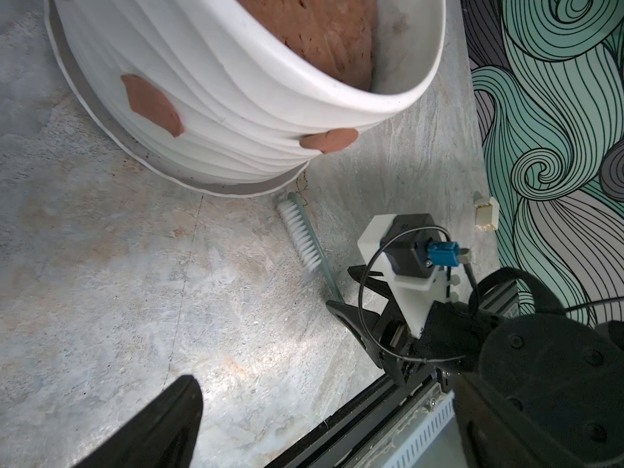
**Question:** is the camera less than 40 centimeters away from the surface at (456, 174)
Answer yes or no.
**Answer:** no

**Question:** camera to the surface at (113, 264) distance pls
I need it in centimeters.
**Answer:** approximately 19.9 centimeters

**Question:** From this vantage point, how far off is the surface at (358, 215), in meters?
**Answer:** approximately 0.355 meters

